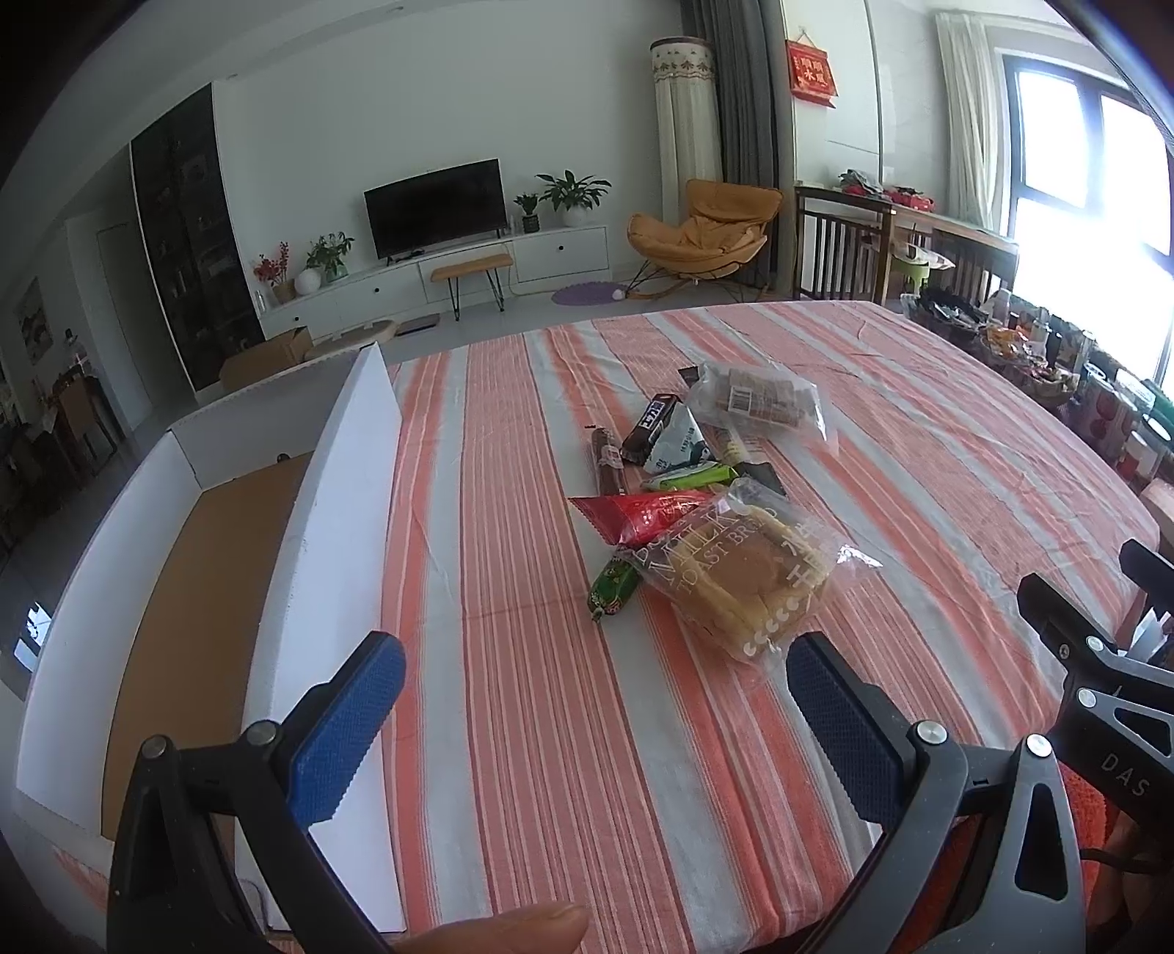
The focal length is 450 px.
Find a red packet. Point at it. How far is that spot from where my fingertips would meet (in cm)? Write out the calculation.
Where the fingertips would meet: pixel (591, 622), depth: about 13.1 cm
Red packet: pixel (646, 514), depth: about 24.9 cm
Forward = object depth - fingertip depth = 24.9 - 13.1 = 11.8 cm
Right of the fingertips: about 3.0 cm
Down from the fingertips: about -2.9 cm
Distance = sqrt(forward^2 + right^2 + down^2) = sqrt(11.8^2 + 3.0^2 + (-2.9)^2) = 12.5 cm
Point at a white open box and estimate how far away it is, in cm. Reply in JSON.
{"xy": [338, 514], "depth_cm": 24.5}
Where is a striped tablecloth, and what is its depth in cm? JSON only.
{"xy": [514, 698], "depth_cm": 22.9}
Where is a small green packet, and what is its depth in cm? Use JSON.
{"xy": [613, 588], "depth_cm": 25.5}
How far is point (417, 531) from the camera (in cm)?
33.8
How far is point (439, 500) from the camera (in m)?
0.364
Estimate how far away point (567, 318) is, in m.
2.164
